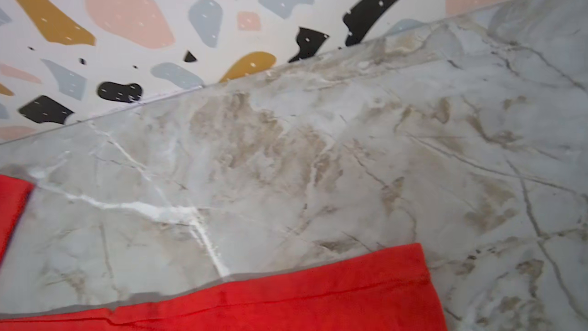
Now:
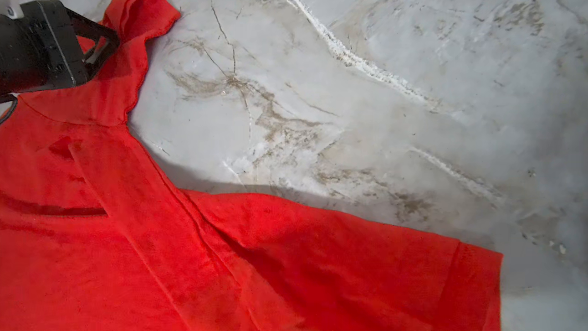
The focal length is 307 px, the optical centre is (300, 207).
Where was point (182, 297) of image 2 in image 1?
out of view
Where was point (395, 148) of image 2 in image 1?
out of view
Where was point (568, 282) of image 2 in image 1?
out of view
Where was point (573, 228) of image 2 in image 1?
out of view
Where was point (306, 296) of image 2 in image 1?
out of view
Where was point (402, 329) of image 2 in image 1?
out of view
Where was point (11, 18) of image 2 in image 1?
out of view
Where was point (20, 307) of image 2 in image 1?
out of view
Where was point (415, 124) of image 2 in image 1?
out of view
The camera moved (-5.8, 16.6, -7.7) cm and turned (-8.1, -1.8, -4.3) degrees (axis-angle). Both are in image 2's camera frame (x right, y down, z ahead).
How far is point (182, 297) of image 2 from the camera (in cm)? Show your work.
In image 1: out of view, so can't triangulate
Depth by eye ≈ 24.1 cm
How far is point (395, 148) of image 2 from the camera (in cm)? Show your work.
In image 1: out of view, so can't triangulate
Depth by eye ≈ 22.6 cm
